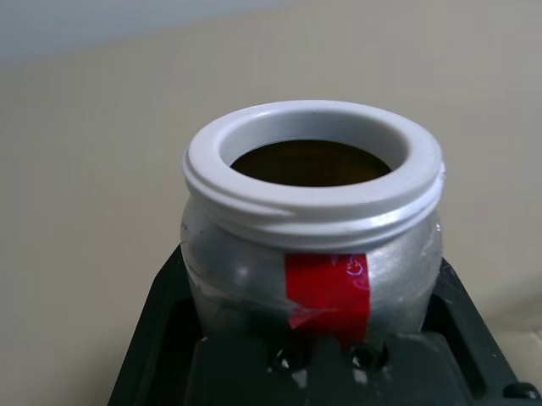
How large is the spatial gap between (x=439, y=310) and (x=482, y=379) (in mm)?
17

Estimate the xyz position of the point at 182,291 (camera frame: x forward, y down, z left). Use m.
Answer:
(0.081, 0.021, 0.023)

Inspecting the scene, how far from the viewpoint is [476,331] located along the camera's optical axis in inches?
2.75

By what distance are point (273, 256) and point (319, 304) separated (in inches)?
0.49

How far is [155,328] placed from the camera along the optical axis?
0.07m

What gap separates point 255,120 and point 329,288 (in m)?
0.05

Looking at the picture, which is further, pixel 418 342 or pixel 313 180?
pixel 313 180

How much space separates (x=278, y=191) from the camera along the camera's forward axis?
0.06 m

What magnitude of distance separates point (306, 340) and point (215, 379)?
19 mm

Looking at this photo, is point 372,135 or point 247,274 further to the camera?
point 372,135

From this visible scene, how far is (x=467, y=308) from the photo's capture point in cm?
7.5

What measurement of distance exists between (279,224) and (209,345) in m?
0.03

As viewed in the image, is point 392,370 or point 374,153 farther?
point 374,153

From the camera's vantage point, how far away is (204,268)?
70mm

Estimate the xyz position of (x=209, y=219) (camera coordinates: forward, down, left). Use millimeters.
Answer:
(70, 3, 14)

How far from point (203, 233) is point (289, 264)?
20 millimetres

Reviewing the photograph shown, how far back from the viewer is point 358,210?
0.06 m

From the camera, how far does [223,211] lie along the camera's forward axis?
2.57 inches

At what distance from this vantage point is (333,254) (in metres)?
0.07

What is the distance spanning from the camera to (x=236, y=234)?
0.07m

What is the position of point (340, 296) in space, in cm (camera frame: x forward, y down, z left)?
(6.4, 1.8, -1.2)
